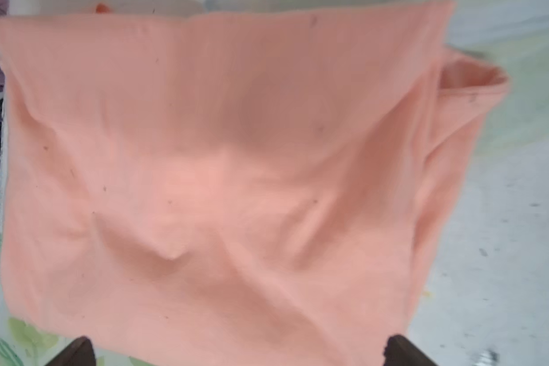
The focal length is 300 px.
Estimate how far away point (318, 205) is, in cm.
15.9
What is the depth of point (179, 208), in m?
0.188
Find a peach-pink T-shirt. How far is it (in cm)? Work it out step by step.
Location: (238, 157)
Opposite edges: (3, 230), (449, 213)
Apparent span = sqrt((449 - 3)^2 + (230 - 213)^2) = 446 px
True span ≈ 28.3 cm
Depth = focal length * true span / apparent span = 300 * 28.3 / 446 = 19.0 cm
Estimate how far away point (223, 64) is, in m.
0.168
